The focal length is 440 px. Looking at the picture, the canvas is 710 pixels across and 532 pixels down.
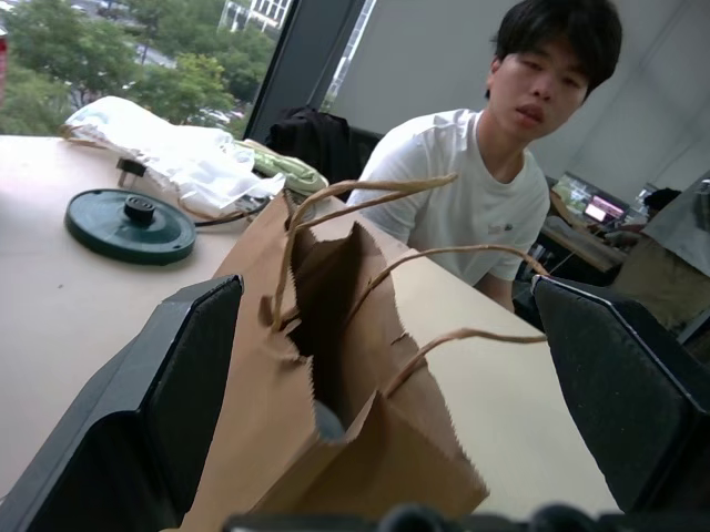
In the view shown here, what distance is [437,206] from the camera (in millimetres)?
871

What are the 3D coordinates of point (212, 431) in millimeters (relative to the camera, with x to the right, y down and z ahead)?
(-26, 30, 83)

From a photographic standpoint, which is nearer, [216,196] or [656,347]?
[656,347]

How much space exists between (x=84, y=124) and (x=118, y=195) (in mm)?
152

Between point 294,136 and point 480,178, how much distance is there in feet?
1.262

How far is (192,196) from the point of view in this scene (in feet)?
1.699

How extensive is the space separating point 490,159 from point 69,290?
2.418 ft

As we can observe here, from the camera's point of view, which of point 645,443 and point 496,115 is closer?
point 645,443

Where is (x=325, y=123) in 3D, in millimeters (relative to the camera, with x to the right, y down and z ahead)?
(-55, -329, 973)

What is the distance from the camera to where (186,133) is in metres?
0.593

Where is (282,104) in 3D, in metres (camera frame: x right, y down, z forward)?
(-0.164, -0.405, 1.059)

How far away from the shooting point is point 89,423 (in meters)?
0.058

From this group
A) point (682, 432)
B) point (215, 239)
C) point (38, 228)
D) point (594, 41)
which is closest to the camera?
point (682, 432)

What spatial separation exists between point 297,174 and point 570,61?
1.532 ft

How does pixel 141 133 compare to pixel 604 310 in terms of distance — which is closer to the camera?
pixel 604 310

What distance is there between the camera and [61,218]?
0.418 meters

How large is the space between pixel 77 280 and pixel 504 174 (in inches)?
29.66

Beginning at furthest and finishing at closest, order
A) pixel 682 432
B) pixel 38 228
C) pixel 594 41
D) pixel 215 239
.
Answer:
pixel 594 41
pixel 215 239
pixel 38 228
pixel 682 432

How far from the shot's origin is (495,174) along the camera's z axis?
2.818 feet

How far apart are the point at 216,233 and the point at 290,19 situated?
69.0 cm

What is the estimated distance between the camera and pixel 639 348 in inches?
2.78

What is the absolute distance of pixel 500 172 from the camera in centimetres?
85.6

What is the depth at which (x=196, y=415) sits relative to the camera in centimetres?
7.6
